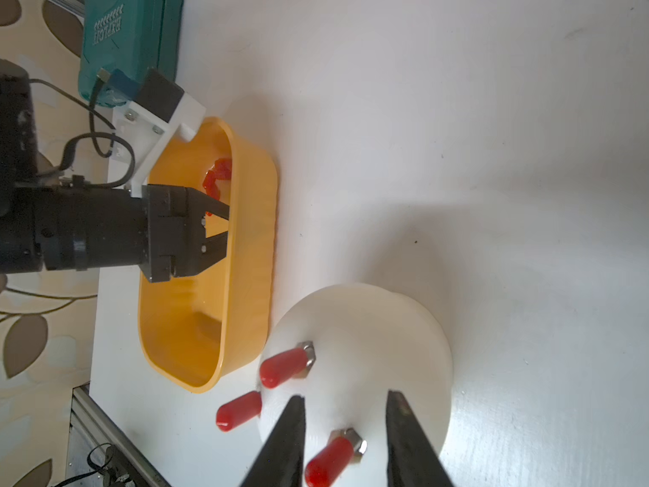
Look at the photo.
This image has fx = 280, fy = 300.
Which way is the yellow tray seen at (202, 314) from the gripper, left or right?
left

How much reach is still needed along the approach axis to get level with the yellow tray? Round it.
approx. 0.24 meters

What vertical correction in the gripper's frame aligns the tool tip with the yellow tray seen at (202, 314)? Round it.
0.15 meters down

